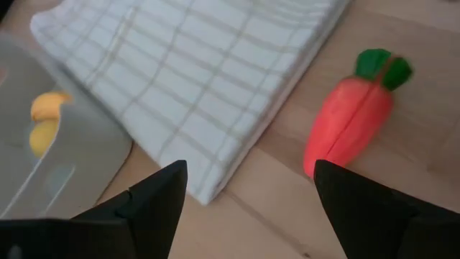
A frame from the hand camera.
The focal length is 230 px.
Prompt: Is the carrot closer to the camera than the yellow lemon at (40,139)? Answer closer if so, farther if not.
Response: closer

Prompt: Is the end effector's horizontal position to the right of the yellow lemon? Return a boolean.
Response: True

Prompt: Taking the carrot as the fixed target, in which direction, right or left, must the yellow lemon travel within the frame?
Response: right

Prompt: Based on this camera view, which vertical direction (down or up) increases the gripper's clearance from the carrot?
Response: down

